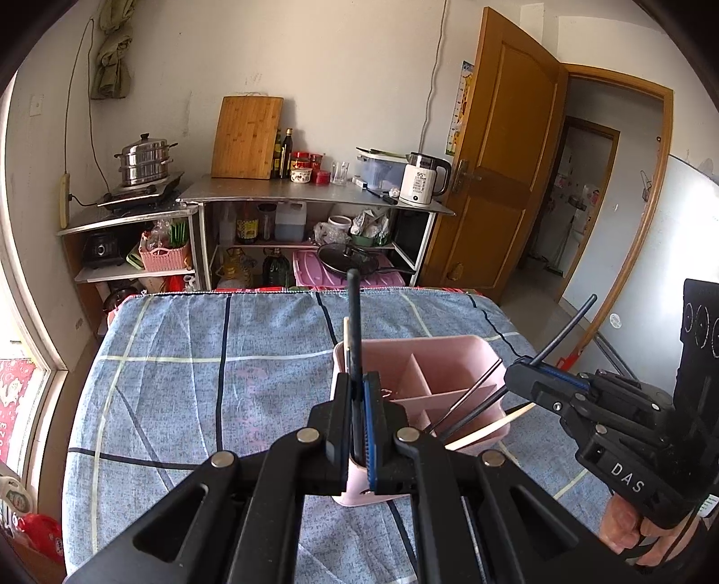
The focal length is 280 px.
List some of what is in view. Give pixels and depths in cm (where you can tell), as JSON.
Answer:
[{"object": "black chopstick", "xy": [354, 333]}, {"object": "white electric kettle", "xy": [423, 180], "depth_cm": 108.0}, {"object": "bamboo cutting board", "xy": [247, 137], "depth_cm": 108.0}, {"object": "pink utensil caddy", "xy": [485, 355], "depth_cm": 24.0}, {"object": "blue plaid cloth", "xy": [202, 382], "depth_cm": 30.3}]

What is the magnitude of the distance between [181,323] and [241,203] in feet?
3.39

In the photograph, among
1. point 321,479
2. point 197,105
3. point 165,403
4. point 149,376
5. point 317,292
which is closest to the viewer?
point 321,479

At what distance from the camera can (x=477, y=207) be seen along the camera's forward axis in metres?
1.35

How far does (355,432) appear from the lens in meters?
0.11

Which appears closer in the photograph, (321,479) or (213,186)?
(321,479)

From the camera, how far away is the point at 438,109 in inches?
49.98

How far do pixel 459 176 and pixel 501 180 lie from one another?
30.8 cm

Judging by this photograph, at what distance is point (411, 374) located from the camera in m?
0.23

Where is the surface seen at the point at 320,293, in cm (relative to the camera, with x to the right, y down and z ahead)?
(-6.4, -2.8, 50.2)

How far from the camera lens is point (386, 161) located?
3.919ft

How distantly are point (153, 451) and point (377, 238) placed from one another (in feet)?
4.81

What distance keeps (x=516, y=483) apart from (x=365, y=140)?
157.7cm

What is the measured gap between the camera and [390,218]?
4.961ft

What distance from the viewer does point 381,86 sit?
1.12 meters

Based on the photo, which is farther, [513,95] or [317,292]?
[513,95]

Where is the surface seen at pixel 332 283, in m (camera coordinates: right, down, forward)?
(-0.106, -0.119, 1.275)

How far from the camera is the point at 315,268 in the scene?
134.6 cm
